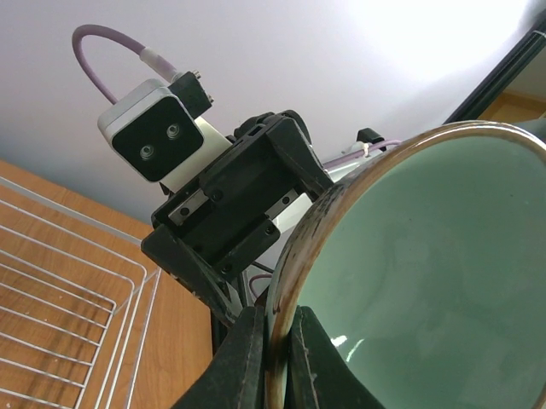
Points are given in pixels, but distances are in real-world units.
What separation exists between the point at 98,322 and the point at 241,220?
37.2cm

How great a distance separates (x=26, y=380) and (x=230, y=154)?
14.50 inches

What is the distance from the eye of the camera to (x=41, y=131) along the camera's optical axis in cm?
66.6

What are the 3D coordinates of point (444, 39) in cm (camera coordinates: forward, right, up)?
(71.9, 37.9, 36.2)

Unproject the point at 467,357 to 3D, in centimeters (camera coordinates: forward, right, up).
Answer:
(14.0, 8.4, -6.5)

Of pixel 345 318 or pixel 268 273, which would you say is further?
pixel 268 273

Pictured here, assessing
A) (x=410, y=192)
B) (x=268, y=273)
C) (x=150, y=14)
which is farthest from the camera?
(x=268, y=273)

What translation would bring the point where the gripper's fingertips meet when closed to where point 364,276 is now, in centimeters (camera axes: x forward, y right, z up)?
(3.7, 3.6, 0.7)

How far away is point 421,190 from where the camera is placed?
11.7 centimetres

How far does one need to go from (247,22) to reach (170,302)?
1.790 ft

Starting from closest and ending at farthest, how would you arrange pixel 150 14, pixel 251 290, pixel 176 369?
pixel 176 369, pixel 150 14, pixel 251 290

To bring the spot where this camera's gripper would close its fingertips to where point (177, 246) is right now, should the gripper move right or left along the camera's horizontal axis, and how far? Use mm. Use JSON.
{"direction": "left", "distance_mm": 53}

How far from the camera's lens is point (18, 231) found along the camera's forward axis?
51.5 centimetres

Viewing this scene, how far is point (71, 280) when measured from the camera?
1.658 ft

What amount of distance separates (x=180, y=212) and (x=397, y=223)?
14.3 cm

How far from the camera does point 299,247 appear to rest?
0.078 meters

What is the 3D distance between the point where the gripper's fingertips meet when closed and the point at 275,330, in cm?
2.2

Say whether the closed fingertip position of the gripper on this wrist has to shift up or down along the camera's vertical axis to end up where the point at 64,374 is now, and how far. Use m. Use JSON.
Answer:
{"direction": "down", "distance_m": 0.168}

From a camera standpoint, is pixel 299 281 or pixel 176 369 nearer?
pixel 299 281

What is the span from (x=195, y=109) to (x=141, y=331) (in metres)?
0.432

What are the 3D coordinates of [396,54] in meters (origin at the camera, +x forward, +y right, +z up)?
(0.717, 0.273, 0.326)

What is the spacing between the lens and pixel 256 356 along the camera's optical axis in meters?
0.066

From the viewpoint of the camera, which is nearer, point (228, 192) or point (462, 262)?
point (462, 262)

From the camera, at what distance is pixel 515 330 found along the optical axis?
13.6 centimetres

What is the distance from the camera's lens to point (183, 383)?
1.593ft

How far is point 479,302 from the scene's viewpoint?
0.459 ft

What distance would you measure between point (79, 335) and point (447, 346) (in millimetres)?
463
